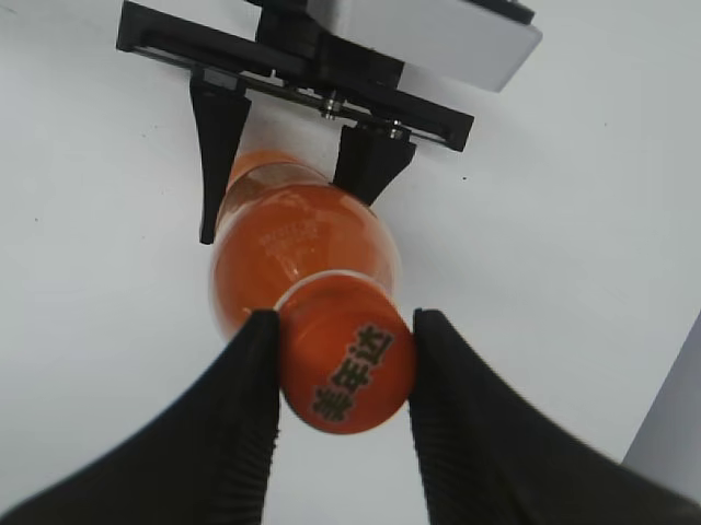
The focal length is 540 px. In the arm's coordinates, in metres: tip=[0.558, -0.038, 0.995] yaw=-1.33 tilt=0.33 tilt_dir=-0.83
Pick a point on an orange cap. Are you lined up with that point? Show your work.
Orange cap: pixel (352, 377)
Spot straight below the gripper: (348, 355)
Error right in the image: about -0.004 m
Error up in the image: about 0.004 m
Image right, in the arm's axes = (cos(yaw), sin(yaw)) = (cos(-1.33), sin(-1.33)) = (0.238, -0.971)
Image up, in the arm's axes = (-sin(yaw), cos(yaw)) = (0.971, 0.238)
Move = error right * image right + error up * image up = -0.004 * (0.238, -0.971) + 0.004 * (0.971, 0.238) = (0.003, 0.005) m
Target = tip + move = (0.558, -0.038) + (0.003, 0.005) = (0.561, -0.033) m
Length of the move = sqrt(0.003^2 + 0.005^2) = 0.006 m
Lined up (within 0.02 m)? 0.006 < 0.02, so yes
